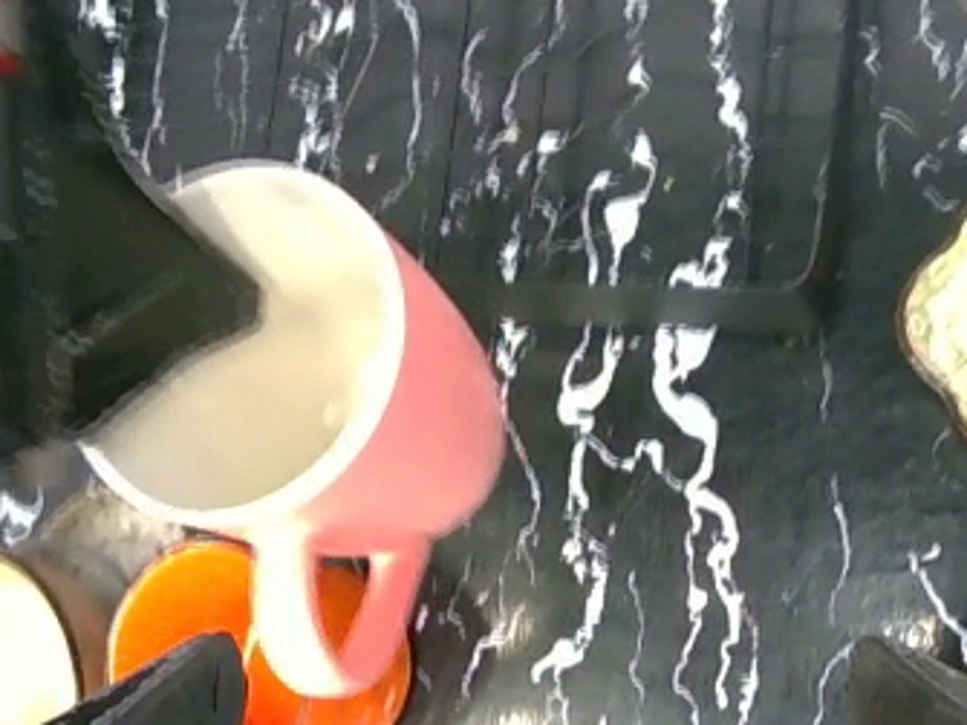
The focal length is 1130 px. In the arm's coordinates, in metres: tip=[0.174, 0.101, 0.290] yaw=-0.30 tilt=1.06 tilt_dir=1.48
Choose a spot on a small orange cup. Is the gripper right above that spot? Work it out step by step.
Small orange cup: at (191, 596)
Spot straight below the gripper: (818, 670)
Error right in the image ~ -0.212 m
Error up in the image ~ 0.028 m
Image right, in the arm's axes = (cos(yaw), sin(yaw)) = (cos(-0.30), sin(-0.30)) = (0.955, -0.296)
Image up, in the arm's axes = (-sin(yaw), cos(yaw)) = (0.296, 0.955)
Move = error right * image right + error up * image up = -0.212 * (0.955, -0.296) + 0.028 * (0.296, 0.955) = (-0.194, 0.089) m
Goal = tip + move = (0.174, 0.101) + (-0.194, 0.089) = (-0.020, 0.190) m
Distance to move = sqrt((-0.194)**2 + 0.089**2) = 0.213 m
Lined up (within 0.02 m)? 0.213 >= 0.02, so no
